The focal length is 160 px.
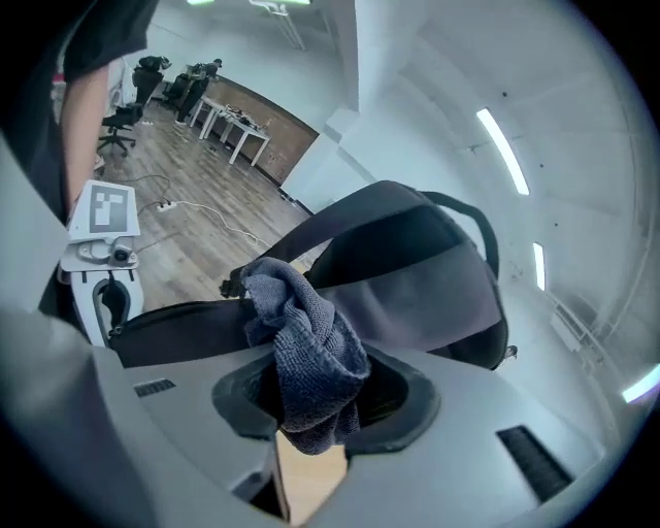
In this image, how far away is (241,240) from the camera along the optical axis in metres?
1.508

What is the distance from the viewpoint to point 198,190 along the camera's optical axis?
1459 millimetres

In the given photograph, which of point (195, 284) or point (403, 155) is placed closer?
point (195, 284)

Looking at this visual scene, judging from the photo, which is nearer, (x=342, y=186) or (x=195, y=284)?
(x=195, y=284)

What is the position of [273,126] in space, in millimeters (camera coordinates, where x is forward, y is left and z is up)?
(2585, 1108, 2849)

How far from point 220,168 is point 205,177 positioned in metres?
0.555

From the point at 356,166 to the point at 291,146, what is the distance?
1409 mm

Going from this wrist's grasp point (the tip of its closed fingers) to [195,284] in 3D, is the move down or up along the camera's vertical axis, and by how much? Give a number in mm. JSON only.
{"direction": "down", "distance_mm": 107}

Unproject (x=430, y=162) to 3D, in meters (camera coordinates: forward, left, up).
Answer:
(2.349, -1.977, 1.885)

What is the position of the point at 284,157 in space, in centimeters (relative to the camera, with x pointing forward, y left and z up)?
(288.4, 89.4, 220.5)

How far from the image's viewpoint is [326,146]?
2.569 m

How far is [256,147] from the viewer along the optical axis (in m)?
2.812

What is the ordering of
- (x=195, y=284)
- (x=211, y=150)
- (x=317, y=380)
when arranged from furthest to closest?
(x=211, y=150) > (x=195, y=284) > (x=317, y=380)

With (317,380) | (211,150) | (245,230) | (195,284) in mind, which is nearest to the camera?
(317,380)

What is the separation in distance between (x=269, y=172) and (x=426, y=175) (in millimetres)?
3249

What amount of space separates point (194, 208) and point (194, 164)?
112.8cm

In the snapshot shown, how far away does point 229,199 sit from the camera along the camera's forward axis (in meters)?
1.777

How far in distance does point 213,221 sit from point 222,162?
1765 millimetres

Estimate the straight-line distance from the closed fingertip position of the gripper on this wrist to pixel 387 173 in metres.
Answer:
3.290

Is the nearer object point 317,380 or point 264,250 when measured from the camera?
point 317,380

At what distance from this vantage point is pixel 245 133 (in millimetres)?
2110

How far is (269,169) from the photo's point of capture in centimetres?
304.1

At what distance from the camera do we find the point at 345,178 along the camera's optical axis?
112.43 inches

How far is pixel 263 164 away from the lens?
3001 mm

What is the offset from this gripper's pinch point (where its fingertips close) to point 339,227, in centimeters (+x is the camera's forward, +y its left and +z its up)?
(9.1, -2.4, 9.7)

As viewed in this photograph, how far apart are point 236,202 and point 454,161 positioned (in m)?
3.864

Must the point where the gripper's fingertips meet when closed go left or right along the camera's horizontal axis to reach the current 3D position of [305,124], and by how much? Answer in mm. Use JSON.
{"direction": "left", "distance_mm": 405}
